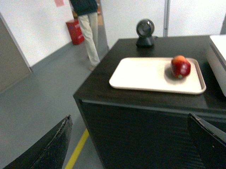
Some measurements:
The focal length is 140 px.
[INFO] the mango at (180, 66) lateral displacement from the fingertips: Right by 20 centimeters
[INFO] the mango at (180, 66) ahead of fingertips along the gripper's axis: 34 centimeters
